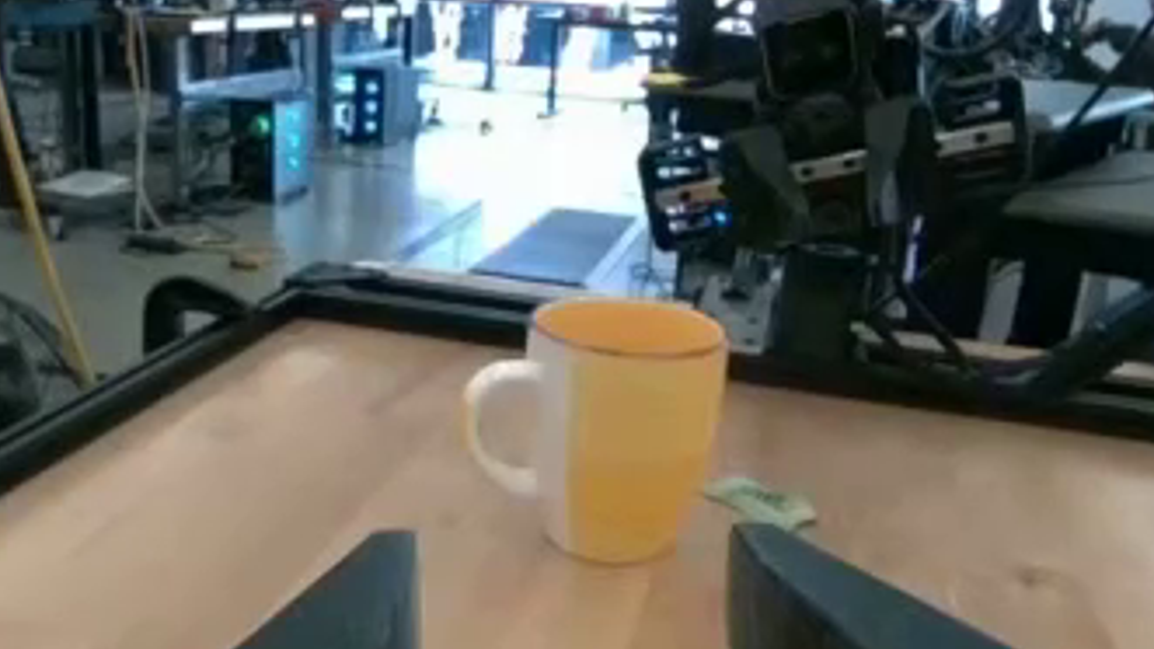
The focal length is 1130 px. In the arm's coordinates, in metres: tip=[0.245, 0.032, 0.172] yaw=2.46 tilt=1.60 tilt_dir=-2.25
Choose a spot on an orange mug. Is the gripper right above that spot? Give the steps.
Orange mug: at (618, 368)
Going straight down, the gripper lands: below the picture
Offset right in the picture ≈ 0.059 m
Offset up in the picture ≈ 0.339 m
Picture right, in the arm's axes = (cos(yaw), sin(yaw)) = (cos(2.46), sin(2.46)) = (-0.777, 0.630)
Picture up, in the arm's axes = (-sin(yaw), cos(yaw)) = (-0.630, -0.777)
Move = offset right × picture right + offset up × picture up = 0.059 × (-0.777, 0.630) + 0.339 × (-0.630, -0.777) = (-0.259, -0.226) m
Target = tip + move = (0.245, 0.032) + (-0.259, -0.226) = (-0.014, -0.194) m
Length of the move = √((-0.259)² + (-0.226)²) = 0.344 m
Lined up (within 0.02 m)? 0.344 ≥ 0.02, so no
